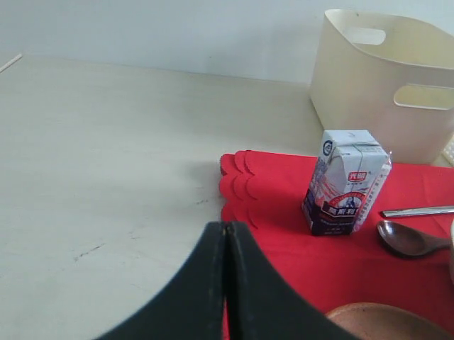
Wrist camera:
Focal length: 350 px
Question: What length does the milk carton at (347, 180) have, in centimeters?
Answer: 10.7cm

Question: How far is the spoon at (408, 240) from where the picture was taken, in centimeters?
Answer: 35.2cm

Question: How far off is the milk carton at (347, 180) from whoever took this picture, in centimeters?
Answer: 30.3cm

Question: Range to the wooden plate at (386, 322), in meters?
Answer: 0.277m

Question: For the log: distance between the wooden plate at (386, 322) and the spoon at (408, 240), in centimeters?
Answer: 10.4cm

